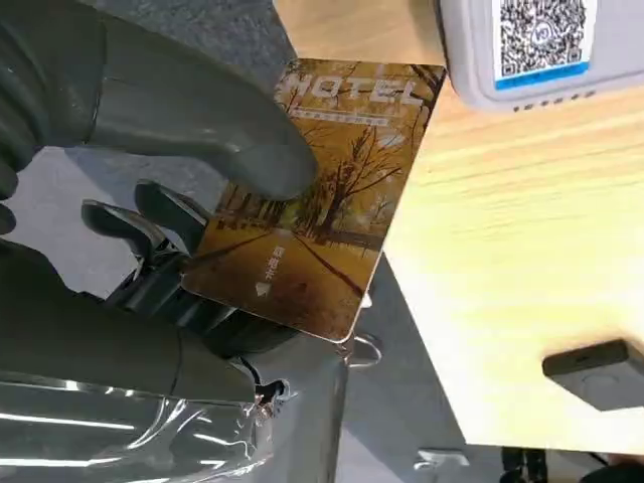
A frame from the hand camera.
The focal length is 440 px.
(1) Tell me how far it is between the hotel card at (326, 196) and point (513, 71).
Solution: 59 mm
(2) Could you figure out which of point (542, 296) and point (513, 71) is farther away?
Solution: point (542, 296)
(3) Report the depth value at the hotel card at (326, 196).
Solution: 120 mm
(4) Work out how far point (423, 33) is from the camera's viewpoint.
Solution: 138 mm
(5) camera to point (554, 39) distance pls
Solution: 107 mm
